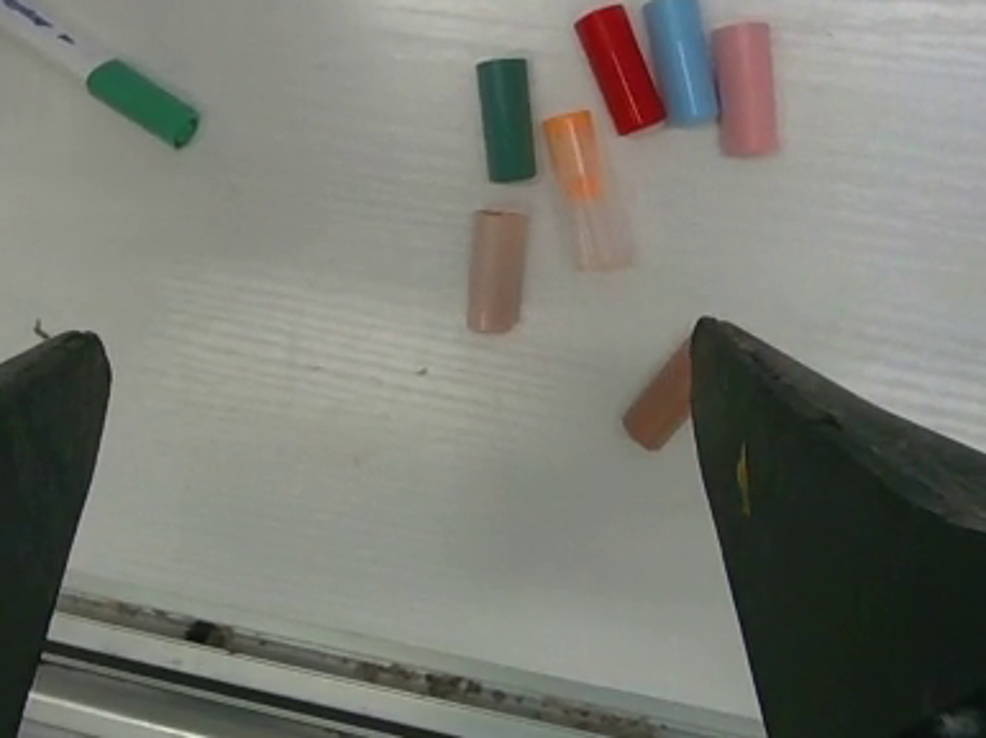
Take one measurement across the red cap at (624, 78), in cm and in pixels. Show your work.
True span ~ 2.9 cm
Opposite edges: (597, 12), (643, 126)
Span in the image = sqrt((643 - 597)**2 + (126 - 12)**2) = 123 px
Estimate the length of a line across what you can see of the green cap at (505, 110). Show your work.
True span ~ 3.0 cm
Opposite edges: (501, 58), (512, 181)
Span in the image = sqrt((512 - 501)**2 + (181 - 58)**2) = 123 px
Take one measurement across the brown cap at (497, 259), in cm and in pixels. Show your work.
True span ~ 3.2 cm
Opposite edges: (491, 333), (502, 210)
Span in the image = sqrt((502 - 491)**2 + (333 - 210)**2) = 123 px
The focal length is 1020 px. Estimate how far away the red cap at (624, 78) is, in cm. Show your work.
Depth = focal length * true span / span in the image = 1020 * 2.9 / 123 = 24.0 cm
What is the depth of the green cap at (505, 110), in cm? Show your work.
Depth = focal length * true span / span in the image = 1020 * 3.0 / 123 = 24.9 cm
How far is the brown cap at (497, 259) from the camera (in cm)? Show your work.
Depth = focal length * true span / span in the image = 1020 * 3.2 / 123 = 26.5 cm
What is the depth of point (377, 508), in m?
0.275
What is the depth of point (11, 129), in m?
0.293
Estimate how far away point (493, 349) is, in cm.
26.3
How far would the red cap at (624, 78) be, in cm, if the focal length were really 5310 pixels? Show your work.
Depth = focal length * true span / span in the image = 5310 * 2.9 / 123 = 125.2 cm
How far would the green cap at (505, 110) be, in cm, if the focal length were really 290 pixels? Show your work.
Depth = focal length * true span / span in the image = 290 * 3.0 / 123 = 7.1 cm
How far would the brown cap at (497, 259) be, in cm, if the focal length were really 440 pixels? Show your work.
Depth = focal length * true span / span in the image = 440 * 3.2 / 123 = 11.4 cm
